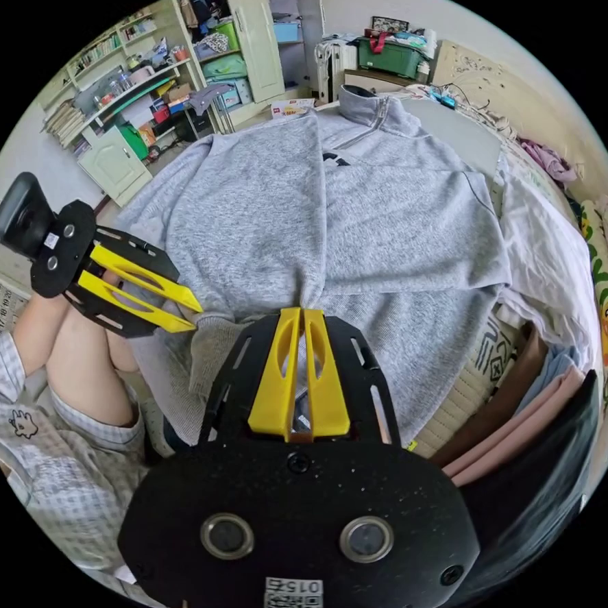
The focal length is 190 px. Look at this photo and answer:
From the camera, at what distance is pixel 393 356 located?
18.2 cm

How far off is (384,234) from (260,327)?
0.685ft

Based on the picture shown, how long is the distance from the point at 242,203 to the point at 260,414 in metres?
0.274

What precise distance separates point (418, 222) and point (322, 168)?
0.164 metres

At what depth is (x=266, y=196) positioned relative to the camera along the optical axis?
9.96 inches

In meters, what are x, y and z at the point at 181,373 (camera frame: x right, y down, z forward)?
(-0.141, 0.078, 0.185)

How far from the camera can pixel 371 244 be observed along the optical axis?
224mm

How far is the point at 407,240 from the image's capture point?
0.228 metres

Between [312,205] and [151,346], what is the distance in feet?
0.898

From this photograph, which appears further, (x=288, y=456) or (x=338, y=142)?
(x=338, y=142)

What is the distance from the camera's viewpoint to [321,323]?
10.4 centimetres

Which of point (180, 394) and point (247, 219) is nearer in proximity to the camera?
point (180, 394)

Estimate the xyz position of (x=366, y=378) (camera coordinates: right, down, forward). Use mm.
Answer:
(26, 30, 72)

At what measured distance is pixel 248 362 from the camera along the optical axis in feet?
0.259

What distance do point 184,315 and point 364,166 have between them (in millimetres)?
354

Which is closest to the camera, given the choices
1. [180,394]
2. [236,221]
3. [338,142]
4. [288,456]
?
[288,456]

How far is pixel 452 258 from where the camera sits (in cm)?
21.1

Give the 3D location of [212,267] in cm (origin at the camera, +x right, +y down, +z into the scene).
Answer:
(-10.5, -4.3, 20.5)

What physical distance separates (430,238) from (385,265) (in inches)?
3.70

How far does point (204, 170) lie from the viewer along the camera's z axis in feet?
0.971

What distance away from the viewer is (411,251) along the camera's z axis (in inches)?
8.73

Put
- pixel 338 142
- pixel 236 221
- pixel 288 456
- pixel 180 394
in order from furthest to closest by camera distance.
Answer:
pixel 338 142
pixel 236 221
pixel 180 394
pixel 288 456
